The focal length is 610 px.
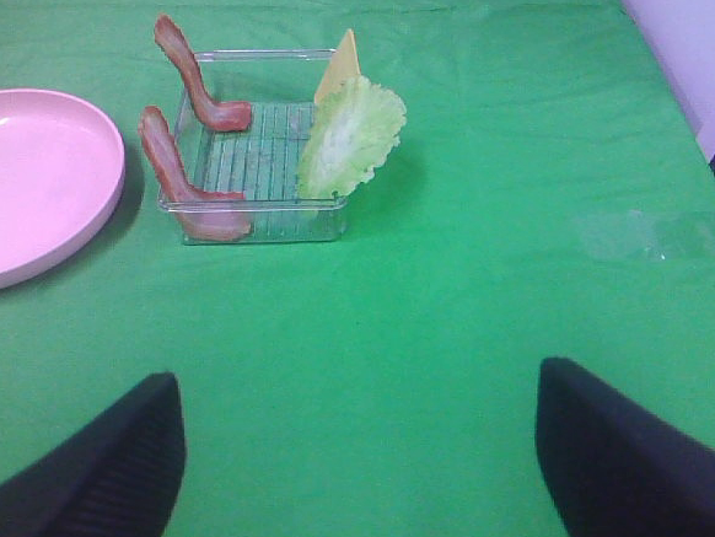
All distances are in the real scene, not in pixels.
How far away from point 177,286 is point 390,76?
0.970 feet

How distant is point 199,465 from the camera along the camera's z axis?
35.2 cm

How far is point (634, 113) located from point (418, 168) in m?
0.214

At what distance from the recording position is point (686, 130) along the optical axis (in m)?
0.545

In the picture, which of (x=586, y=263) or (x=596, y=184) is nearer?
(x=586, y=263)

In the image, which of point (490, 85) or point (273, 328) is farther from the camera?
point (490, 85)

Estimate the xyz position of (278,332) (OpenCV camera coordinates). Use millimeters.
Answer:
(-52, 42, 407)

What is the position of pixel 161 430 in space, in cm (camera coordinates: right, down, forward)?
(-3.4, 2.8, 10.7)

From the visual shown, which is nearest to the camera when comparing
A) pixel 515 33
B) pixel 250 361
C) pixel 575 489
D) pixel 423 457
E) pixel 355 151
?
pixel 575 489

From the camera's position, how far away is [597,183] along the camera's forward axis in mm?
500

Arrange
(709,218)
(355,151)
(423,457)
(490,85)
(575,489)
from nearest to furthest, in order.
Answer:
(575,489) < (423,457) < (355,151) < (709,218) < (490,85)

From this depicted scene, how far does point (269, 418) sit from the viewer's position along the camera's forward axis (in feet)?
1.215

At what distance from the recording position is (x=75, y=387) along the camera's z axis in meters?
0.380

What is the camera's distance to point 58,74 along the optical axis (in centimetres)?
57.5

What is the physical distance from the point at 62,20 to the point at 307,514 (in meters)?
0.567

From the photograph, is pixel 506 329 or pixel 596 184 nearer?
pixel 506 329

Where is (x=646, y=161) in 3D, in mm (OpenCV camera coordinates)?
(242, -90, 518)

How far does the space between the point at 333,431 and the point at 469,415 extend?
0.271 ft

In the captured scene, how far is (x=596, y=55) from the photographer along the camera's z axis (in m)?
0.611

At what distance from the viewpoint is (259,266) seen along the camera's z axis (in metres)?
0.441

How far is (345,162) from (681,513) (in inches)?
14.75

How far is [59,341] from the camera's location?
39.9cm

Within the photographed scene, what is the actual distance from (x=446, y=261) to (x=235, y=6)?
1.318 ft
